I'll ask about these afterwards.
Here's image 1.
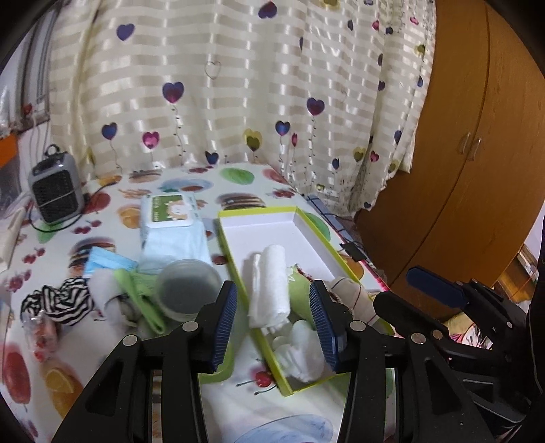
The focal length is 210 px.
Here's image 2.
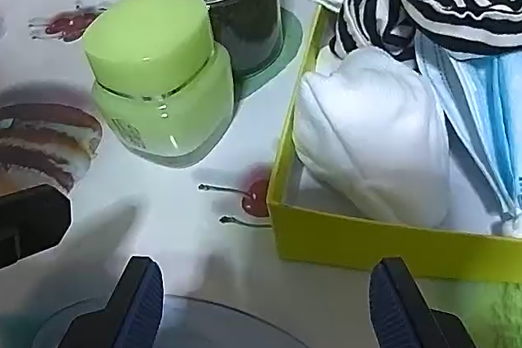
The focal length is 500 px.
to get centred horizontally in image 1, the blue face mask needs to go right.
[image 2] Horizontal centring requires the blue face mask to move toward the left.
